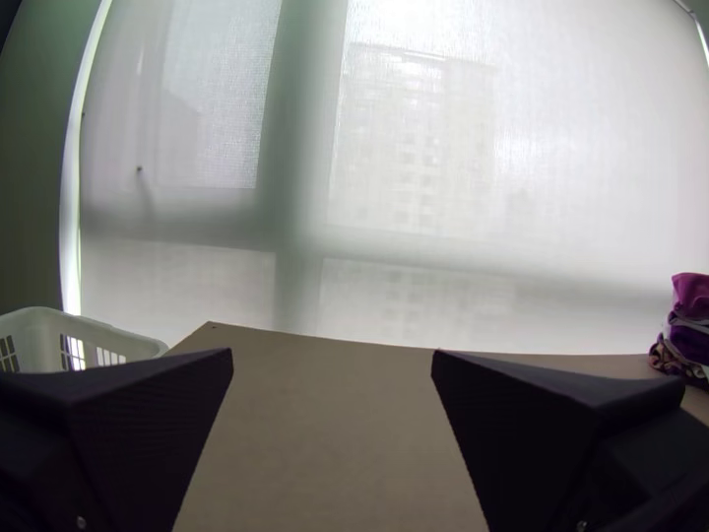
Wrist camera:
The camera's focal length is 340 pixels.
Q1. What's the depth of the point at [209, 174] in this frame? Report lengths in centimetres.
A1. Roughly 59 centimetres.

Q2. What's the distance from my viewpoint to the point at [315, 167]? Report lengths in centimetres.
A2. 60 centimetres, roughly.

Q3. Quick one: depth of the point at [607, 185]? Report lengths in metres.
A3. I'd estimate 0.60 metres.

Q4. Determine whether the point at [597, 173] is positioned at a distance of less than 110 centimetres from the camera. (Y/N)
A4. Y

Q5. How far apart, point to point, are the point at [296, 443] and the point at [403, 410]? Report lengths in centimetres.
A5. Looks like 14 centimetres.

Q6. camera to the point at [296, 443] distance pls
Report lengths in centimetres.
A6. 29 centimetres or so.

